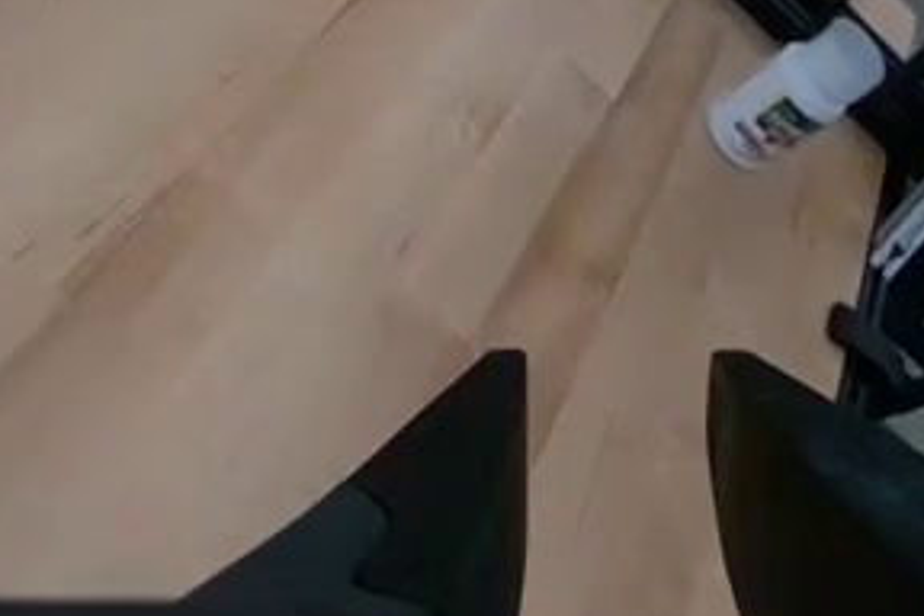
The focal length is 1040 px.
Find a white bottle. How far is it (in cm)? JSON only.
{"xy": [822, 72], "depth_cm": 56.3}
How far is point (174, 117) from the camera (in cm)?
40.7
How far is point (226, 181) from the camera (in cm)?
40.8
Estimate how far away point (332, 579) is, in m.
0.060
